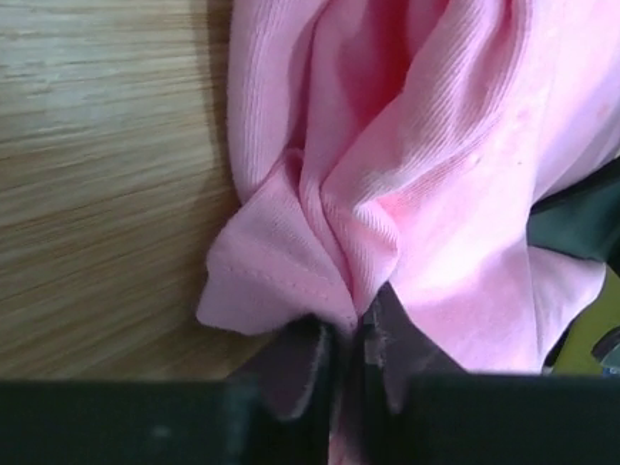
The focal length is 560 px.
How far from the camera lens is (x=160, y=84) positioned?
0.286 feet

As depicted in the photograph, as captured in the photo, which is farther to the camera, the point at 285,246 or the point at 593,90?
the point at 593,90

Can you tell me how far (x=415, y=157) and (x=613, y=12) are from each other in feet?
0.309

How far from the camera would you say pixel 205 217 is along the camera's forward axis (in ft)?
0.354

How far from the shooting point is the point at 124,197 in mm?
92

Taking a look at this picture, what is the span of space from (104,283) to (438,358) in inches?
2.20

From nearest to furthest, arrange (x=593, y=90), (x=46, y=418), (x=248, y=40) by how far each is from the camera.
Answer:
(x=46, y=418) < (x=248, y=40) < (x=593, y=90)

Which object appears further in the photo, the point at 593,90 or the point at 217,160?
the point at 593,90

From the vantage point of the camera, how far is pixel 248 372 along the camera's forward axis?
0.278 feet

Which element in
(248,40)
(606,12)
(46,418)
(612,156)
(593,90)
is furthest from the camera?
(612,156)

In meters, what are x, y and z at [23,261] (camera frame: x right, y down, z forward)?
(-0.041, 0.004, 0.084)

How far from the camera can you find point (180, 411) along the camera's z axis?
0.034 m

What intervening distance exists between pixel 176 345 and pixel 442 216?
0.070m

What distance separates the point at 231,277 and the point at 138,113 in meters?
0.036

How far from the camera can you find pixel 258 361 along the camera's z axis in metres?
0.088

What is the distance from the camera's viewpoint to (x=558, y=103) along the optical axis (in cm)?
15.9

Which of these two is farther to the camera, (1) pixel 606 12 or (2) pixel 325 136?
(1) pixel 606 12

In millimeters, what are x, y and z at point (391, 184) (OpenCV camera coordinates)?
(16, -9, 106)

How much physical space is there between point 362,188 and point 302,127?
0.019 meters

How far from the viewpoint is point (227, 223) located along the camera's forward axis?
0.113m

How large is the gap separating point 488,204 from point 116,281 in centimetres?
10.0

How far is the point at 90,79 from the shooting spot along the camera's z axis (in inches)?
3.09

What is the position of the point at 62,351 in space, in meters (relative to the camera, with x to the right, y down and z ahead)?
(-0.040, 0.019, 0.096)
